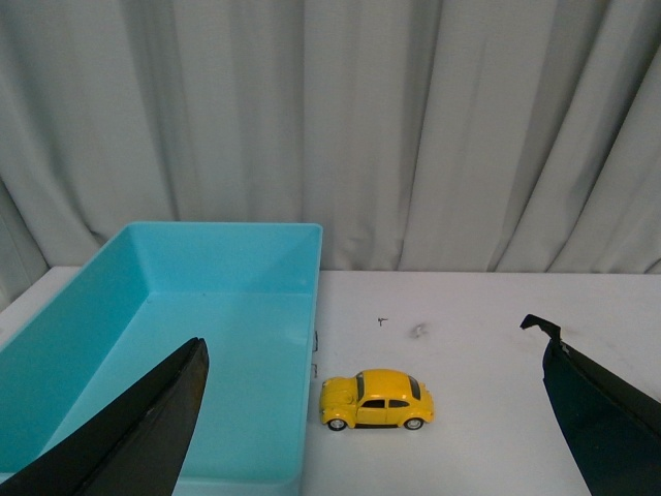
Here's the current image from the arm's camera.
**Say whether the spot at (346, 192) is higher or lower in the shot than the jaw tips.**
Higher.

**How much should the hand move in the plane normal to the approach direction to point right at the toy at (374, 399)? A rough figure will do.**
Right: 3 cm and down: 22 cm.

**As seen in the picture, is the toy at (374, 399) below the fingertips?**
Yes.

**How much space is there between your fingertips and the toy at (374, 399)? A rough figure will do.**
About 28 cm.

